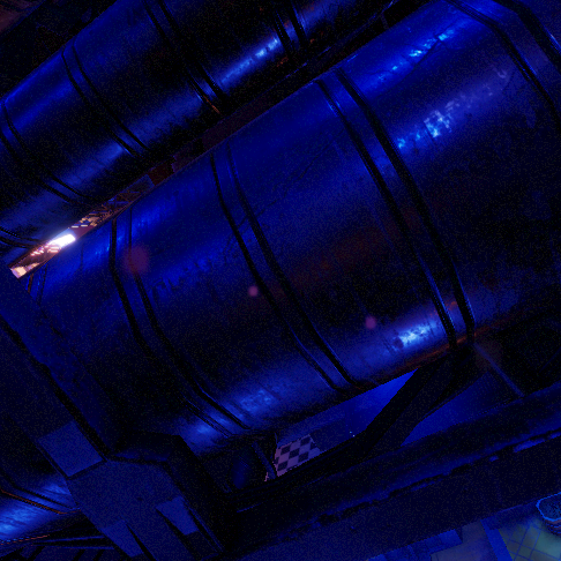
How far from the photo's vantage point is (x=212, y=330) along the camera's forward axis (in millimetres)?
1307

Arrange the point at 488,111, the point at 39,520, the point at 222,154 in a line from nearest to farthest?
the point at 488,111, the point at 222,154, the point at 39,520

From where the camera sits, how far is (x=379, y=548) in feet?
3.59

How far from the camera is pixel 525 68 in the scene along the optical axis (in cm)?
104

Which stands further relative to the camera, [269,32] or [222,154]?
[269,32]

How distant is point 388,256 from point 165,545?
1235 millimetres

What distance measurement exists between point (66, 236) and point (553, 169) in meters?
73.4

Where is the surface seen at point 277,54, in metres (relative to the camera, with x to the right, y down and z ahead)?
(-0.01, -1.11, 1.92)

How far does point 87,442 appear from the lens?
1.12 meters

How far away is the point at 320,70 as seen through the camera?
46.2ft

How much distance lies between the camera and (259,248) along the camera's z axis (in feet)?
4.08

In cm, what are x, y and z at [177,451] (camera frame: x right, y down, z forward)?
(-35, 58, 124)

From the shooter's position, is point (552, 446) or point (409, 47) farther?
point (409, 47)

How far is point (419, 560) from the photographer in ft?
47.7

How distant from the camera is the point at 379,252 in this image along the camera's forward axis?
1163 mm

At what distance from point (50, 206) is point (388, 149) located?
1970mm

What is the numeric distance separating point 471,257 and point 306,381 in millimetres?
724

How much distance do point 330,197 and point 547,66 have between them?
0.69 meters

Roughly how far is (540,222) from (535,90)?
1.20ft

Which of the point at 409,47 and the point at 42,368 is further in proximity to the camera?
the point at 409,47

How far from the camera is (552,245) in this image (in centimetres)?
112

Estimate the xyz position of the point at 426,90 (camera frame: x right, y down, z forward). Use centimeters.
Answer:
(45, -57, 113)

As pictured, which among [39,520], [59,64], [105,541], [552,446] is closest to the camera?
[552,446]
